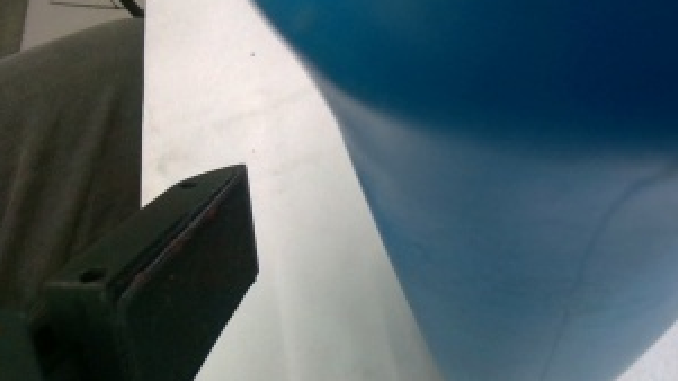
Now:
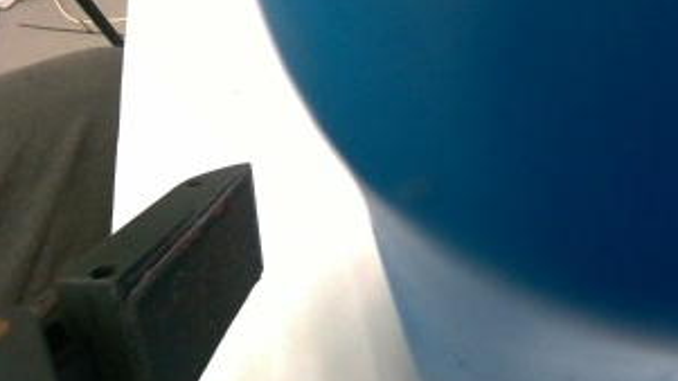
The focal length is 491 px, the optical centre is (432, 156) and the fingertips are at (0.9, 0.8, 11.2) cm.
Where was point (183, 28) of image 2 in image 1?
out of view
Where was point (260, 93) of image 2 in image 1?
[274, 57]
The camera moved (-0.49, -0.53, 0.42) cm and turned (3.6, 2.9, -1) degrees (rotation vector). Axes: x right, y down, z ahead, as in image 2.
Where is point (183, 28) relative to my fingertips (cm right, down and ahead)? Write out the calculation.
Same point in image 1: out of view, so can't triangulate
Depth by eye ≈ 26.3 cm
Right of the camera ≈ -13.5 cm
Down from the camera ≈ -6.9 cm
From the fingertips = (right, down, depth) - fingertips = (-13.5, -6.9, 26.3) - (0.9, 0.8, 11.2) = (-14.4, -7.7, 15.1) cm
Would the fingertips close on that exact spot? no
